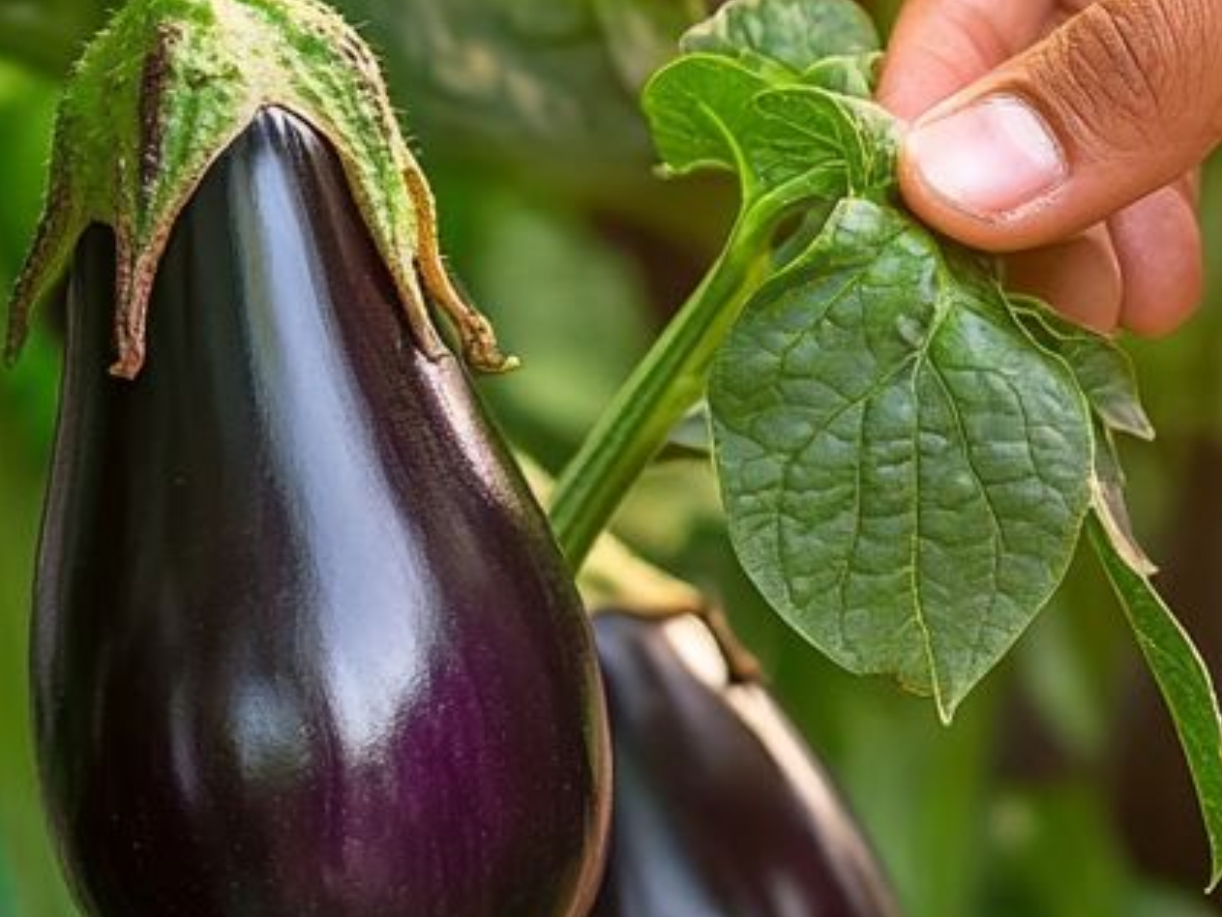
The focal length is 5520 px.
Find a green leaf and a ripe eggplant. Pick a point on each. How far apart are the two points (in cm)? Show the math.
Green leaf: at (901, 454), depth ≈ 89.6 cm
Ripe eggplant: at (306, 648), depth ≈ 81.8 cm
Difference across the image ≈ 9.4 cm
Depth difference = 89.6 - 81.8 = 7.8 cm
Total distance = √(difference across the image² + depth difference²) = √(9.4² + 7.8²) = 12.2 cm
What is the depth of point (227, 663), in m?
0.820
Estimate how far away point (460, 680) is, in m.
0.833
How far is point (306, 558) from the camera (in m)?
0.820
